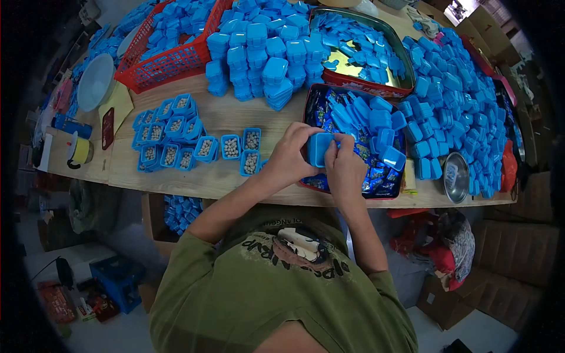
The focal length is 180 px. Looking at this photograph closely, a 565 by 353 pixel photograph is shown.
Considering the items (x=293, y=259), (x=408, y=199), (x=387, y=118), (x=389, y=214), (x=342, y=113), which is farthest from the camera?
(x=389, y=214)

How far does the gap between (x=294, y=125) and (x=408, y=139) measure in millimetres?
364

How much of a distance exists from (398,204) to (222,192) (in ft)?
1.524

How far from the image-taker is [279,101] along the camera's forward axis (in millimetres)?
384

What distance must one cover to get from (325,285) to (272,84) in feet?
1.195

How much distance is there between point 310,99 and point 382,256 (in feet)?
1.296

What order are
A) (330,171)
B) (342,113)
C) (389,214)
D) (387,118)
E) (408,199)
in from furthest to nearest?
(389,214), (408,199), (342,113), (387,118), (330,171)

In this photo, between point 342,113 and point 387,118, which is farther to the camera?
point 342,113

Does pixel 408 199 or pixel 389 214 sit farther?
pixel 389 214

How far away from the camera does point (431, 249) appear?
708 mm

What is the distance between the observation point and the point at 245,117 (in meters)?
0.433

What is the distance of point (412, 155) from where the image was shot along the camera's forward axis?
41.9 cm

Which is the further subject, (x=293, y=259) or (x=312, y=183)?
(x=312, y=183)

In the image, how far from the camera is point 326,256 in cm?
27.1

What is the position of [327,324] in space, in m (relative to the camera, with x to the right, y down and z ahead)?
(0.046, 0.174, 0.164)

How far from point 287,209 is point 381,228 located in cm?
106.6

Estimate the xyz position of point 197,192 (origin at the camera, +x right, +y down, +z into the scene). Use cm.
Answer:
(-23.6, 2.9, 42.1)

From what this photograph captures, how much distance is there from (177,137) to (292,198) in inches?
12.47

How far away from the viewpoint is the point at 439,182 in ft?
1.399

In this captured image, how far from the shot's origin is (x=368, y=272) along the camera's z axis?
319 mm

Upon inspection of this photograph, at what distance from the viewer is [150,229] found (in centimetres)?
88.2

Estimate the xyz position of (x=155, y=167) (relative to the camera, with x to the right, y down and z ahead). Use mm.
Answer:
(-334, -34, 359)

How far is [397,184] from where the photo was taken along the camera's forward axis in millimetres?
378
